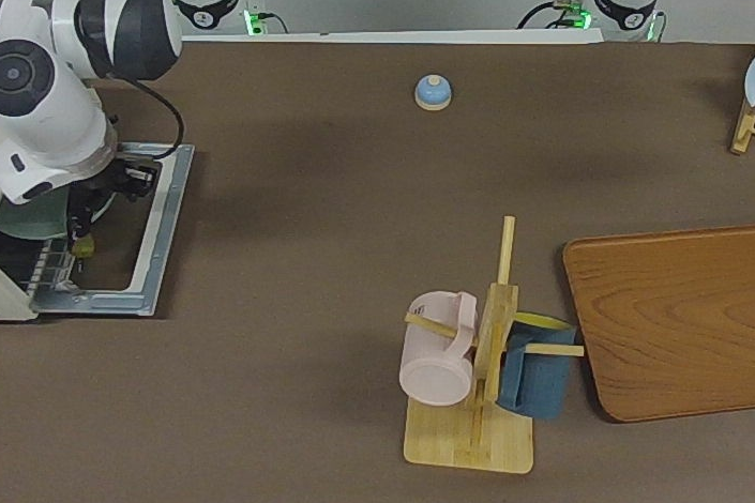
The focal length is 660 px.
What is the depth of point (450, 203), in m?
1.04
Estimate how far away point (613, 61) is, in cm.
121.6
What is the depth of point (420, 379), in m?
0.69
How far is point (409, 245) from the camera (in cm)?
99.3
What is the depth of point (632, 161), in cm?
109.1
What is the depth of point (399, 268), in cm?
97.1
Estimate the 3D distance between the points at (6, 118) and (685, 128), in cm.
99.2
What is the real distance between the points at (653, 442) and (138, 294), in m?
0.70
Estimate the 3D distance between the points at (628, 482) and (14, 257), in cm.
87.6
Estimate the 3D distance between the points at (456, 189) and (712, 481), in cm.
52.1
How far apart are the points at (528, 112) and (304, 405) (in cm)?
60.7
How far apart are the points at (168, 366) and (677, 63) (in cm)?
99.4
